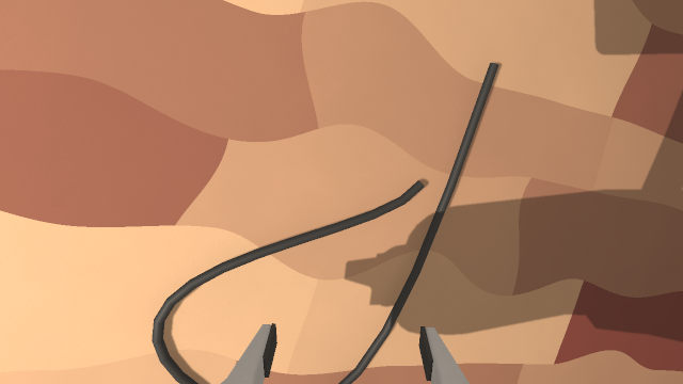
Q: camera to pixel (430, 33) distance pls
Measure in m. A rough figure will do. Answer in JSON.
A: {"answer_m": 0.17}
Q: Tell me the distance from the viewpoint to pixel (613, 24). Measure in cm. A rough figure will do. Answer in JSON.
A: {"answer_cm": 20}
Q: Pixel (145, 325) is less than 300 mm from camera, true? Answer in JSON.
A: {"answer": true}
